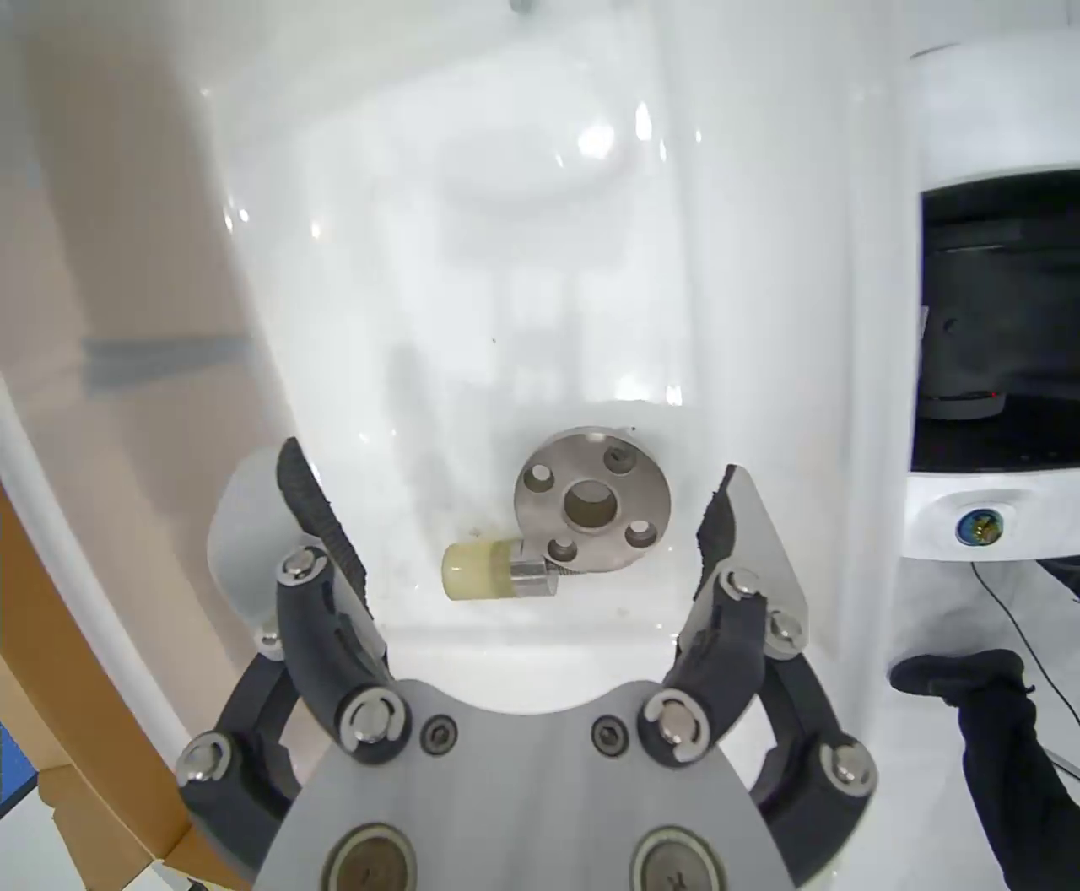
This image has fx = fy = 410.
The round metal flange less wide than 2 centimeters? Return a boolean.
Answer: False
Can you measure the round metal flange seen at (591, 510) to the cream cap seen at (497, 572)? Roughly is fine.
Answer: Approximately 5 centimeters
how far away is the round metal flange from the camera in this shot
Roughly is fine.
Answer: Approximately 15 centimeters
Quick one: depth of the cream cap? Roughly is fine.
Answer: Approximately 17 centimeters
